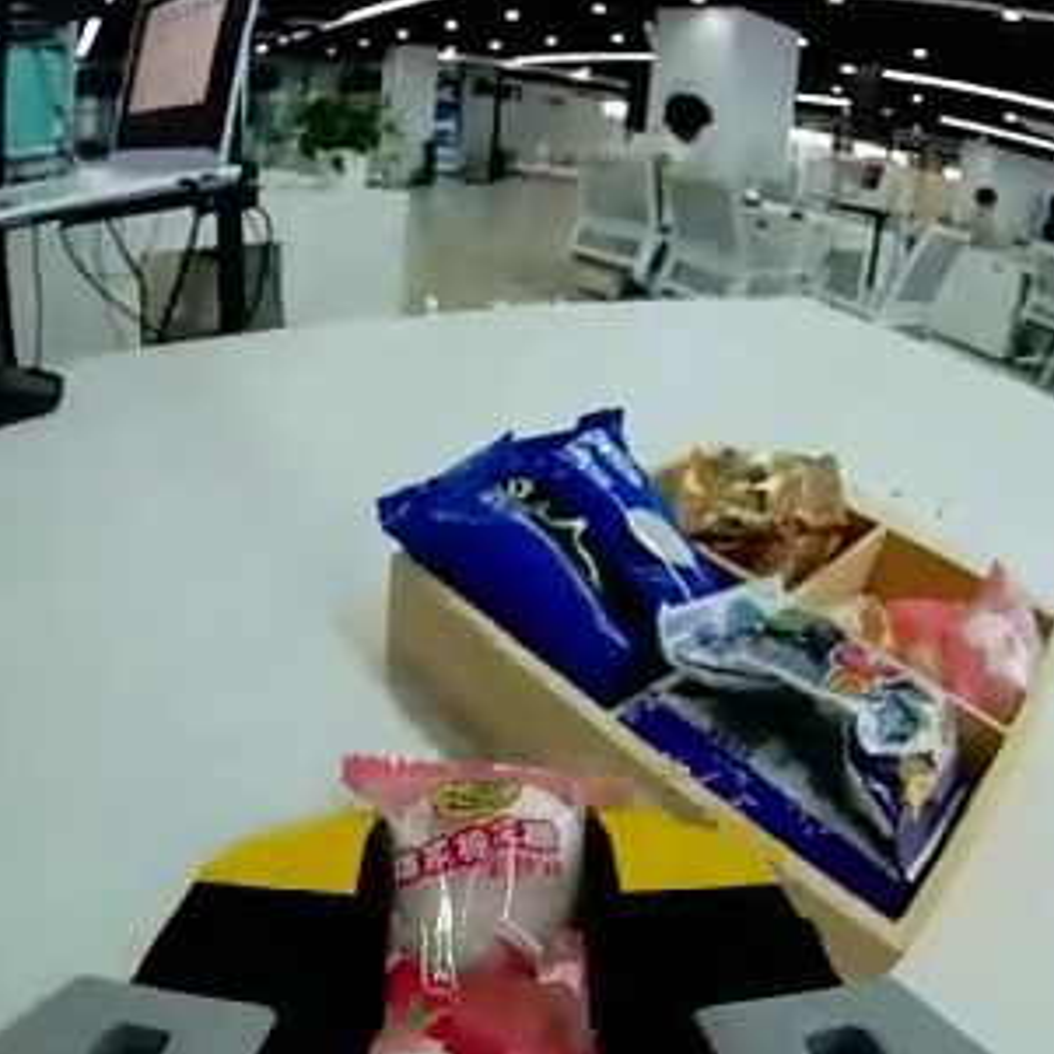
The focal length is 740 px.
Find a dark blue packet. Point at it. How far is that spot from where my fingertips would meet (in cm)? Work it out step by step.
Where the fingertips would meet: at (549, 780), depth ≈ 12.8 cm
Dark blue packet: at (481, 523), depth ≈ 23.7 cm
Forward = object depth - fingertip depth = 23.7 - 12.8 = 10.9 cm
Right of the fingertips ≈ -1.3 cm
Down from the fingertips ≈ -4.1 cm
Total distance = √(forward² + right² + down²) = √(10.9² + (-1.3)² + (-4.1)²) = 11.7 cm
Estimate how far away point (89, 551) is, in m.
0.314
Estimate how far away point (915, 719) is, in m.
0.165
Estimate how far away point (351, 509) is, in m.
0.373
